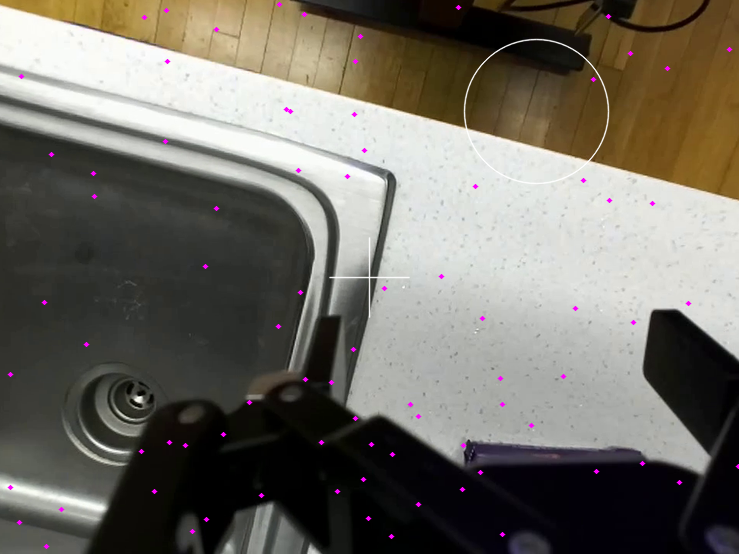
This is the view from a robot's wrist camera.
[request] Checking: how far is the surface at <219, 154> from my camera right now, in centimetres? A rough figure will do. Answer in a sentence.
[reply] Along the camera's viewing axis, the surface at <219, 154> is 41 cm out.
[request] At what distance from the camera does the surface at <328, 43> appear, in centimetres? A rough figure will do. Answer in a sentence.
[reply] Measured from the camera, the surface at <328, 43> is 121 cm away.
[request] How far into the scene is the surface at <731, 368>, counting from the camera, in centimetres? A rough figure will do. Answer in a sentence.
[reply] Measured from the camera, the surface at <731, 368> is 12 cm away.
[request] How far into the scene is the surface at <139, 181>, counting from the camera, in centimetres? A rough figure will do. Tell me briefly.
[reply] The depth of the surface at <139, 181> is 55 cm.
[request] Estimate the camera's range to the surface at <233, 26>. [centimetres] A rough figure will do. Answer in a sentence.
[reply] The distance between the camera and the surface at <233, 26> comes out to 121 cm.
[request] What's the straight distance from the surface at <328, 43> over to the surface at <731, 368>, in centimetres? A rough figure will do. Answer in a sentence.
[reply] Measured in 3D, the distance from the surface at <328, 43> to the surface at <731, 368> is 122 cm.
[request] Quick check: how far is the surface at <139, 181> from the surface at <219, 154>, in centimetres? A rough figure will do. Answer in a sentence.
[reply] A string stretched from the surface at <139, 181> to the surface at <219, 154> would measure 18 cm.
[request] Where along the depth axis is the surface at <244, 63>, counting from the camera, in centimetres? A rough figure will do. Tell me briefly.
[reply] The surface at <244, 63> sits 123 cm from the camera.
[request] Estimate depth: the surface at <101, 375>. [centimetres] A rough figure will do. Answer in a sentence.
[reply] Along the camera's viewing axis, the surface at <101, 375> is 60 cm out.
